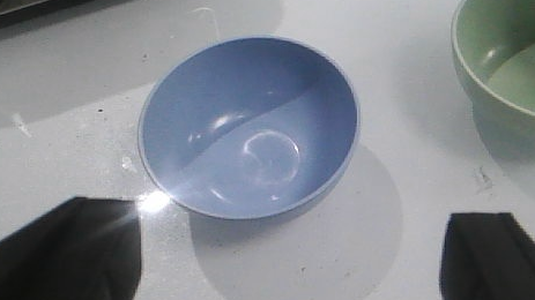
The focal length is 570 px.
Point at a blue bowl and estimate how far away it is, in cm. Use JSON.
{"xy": [250, 125], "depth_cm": 39.8}
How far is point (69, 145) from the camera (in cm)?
40.4
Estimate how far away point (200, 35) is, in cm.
46.0
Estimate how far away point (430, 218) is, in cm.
35.6
